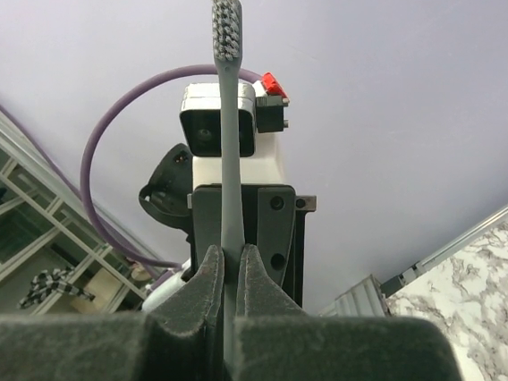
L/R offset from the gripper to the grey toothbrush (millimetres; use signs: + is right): -2
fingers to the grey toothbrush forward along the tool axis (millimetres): 36
